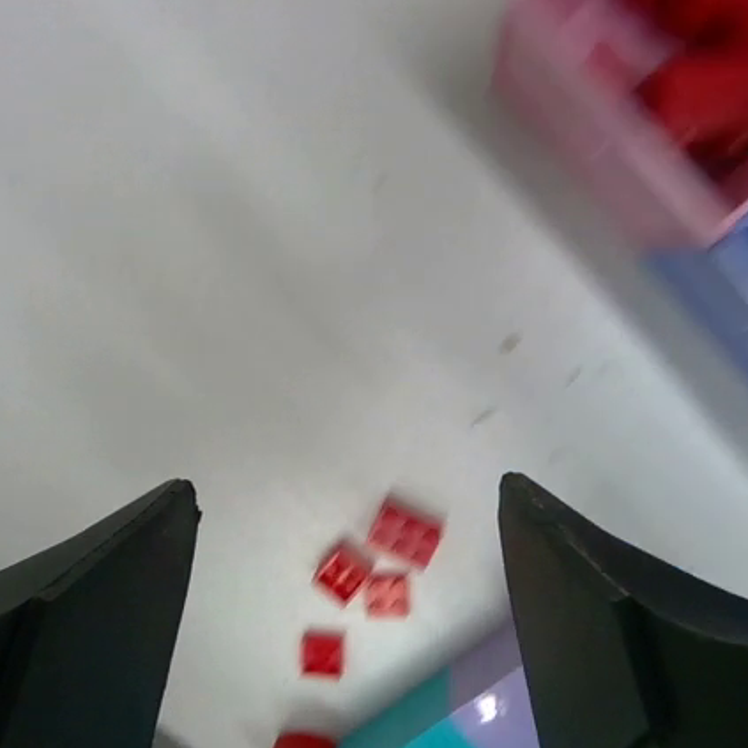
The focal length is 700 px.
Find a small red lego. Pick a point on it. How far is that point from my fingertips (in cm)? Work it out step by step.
Where the fingertips would meet: pixel (346, 491), depth ≈ 14.9 cm
Small red lego: pixel (322, 648), depth ≈ 26.7 cm
Forward = object depth - fingertip depth = 26.7 - 14.9 = 11.8 cm
Right of the fingertips ≈ -1.3 cm
Down from the fingertips ≈ 7.5 cm
Distance = sqrt(forward^2 + right^2 + down^2) = sqrt(11.8^2 + (-1.3)^2 + 7.5^2) = 14.0 cm
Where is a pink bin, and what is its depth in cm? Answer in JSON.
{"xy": [573, 105], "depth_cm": 17.1}
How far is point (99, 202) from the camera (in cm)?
24.6
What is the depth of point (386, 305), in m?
0.242
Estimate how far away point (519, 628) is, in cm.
12.7
